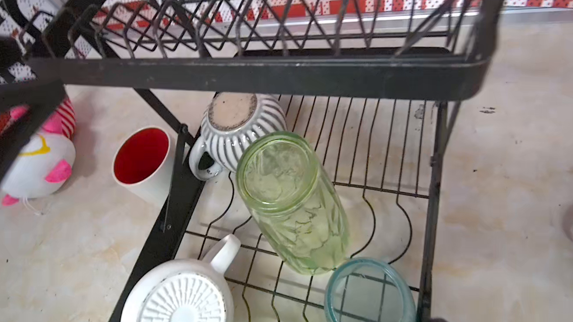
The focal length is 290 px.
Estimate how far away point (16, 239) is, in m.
0.490
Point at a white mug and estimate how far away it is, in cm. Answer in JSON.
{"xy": [142, 162], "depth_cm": 41.6}
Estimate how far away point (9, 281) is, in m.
0.454
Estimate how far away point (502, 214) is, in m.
0.306
